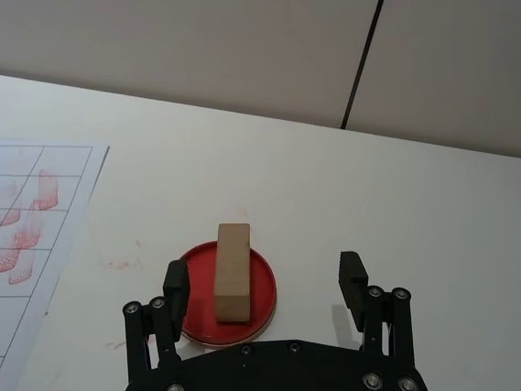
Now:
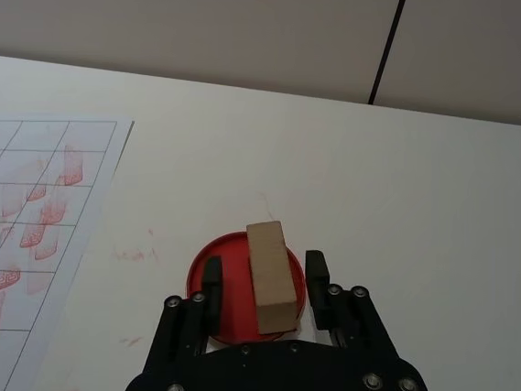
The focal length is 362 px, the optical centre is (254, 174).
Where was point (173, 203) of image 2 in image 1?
[149, 225]
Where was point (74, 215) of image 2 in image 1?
[50, 239]
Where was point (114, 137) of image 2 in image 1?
[90, 162]
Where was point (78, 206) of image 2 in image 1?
[53, 230]
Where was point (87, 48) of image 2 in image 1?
[61, 75]
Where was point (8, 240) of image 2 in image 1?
out of view
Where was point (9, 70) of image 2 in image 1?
out of view
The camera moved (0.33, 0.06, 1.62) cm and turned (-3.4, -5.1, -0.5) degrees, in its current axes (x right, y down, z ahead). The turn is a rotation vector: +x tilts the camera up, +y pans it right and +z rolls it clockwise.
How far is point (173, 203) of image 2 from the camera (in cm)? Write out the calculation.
Match in image 1: (149, 225)
Lens distortion: small
With the camera's turn undone = (149, 225) rotated by (3.4, 5.1, 0.5) degrees = (183, 202)
Shift in x = 183 - 173 = 10 px
Pixels from centre = 183 - 254 = -71 px
Depth = (focal length * move right - pixels from centre * move ahead) / shift = (362 * 0.33 - (-71) * 1.62) / 10 = (119.46 - (-115.02)) / 10 = 234.48 / 10 = 23.4 cm
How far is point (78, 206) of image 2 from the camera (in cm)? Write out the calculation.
Match in image 1: (53, 230)
Lens distortion: small
With the camera's turn undone = (53, 230) rotated by (3.4, 5.1, 0.5) degrees = (94, 205)
Shift in x = 94 - 78 = 16 px
Pixels from centre = 94 - 254 = -160 px
Depth = (focal length * move right - pixels from centre * move ahead) / shift = (362 * 0.33 - (-160) * 1.62) / 16 = (119.46 - (-259.2)) / 16 = 378.66 / 16 = 23.7 cm
